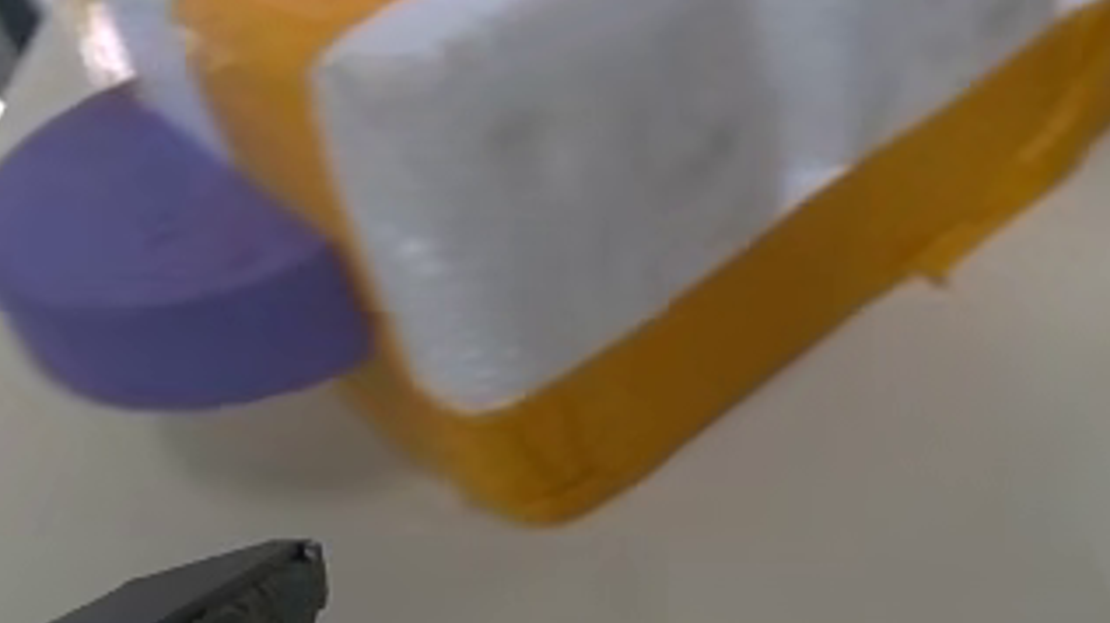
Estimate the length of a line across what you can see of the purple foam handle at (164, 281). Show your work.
Actual size ~ 5.0 cm
Opposite edges: (79, 393), (242, 179)
Size in the image = sqrt((242 - 79)**2 + (393 - 179)**2) = 269 px
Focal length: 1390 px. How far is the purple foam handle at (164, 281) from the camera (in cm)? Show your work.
Depth = focal length * actual size / size in the image = 1390 * 5.0 / 269 = 25.8 cm
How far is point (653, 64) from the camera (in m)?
0.236
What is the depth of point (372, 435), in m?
0.293
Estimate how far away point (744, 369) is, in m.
0.276
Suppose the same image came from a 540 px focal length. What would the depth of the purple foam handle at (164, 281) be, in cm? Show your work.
Depth = focal length * actual size / size in the image = 540 * 5.0 / 269 = 10.0 cm
